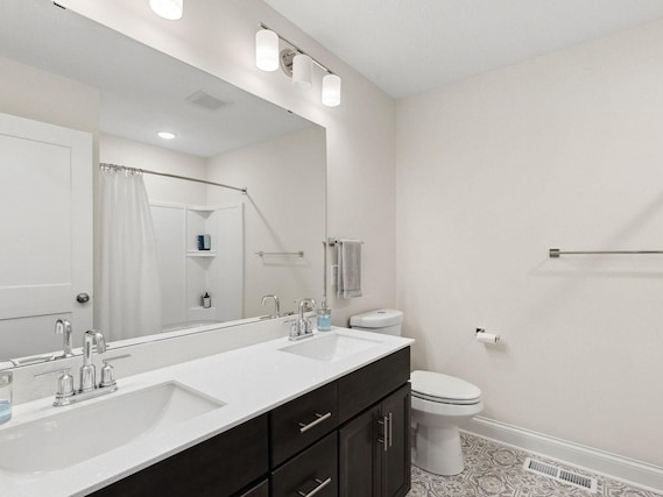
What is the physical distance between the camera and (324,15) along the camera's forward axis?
1.73 m

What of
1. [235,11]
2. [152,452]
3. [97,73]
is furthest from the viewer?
[235,11]

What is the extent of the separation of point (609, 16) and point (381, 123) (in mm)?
1337

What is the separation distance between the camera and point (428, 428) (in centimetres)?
190

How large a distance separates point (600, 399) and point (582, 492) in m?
0.49

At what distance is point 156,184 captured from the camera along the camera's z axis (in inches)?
51.4

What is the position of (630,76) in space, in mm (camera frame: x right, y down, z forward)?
(1596, -918, 1773)

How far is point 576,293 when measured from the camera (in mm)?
1924

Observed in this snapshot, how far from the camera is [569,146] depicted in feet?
6.37

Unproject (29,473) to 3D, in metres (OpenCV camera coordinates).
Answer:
(-0.70, 0.52, 0.81)

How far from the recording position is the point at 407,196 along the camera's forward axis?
259 centimetres

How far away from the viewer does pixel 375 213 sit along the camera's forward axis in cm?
241

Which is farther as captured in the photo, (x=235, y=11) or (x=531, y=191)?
(x=531, y=191)

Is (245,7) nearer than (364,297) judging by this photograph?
Yes

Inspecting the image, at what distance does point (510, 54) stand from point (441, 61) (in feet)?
1.34

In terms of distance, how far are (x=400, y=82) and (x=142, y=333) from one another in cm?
218

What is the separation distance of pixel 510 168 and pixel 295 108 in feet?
4.57

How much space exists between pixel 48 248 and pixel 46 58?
0.57 meters

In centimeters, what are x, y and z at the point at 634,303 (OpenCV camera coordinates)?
(161, 29, 176)

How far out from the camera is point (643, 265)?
174cm

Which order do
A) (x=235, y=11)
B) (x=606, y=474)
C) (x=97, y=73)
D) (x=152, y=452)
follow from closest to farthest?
(x=152, y=452) < (x=97, y=73) < (x=235, y=11) < (x=606, y=474)

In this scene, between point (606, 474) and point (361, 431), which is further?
point (606, 474)

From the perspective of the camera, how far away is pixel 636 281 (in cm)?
175
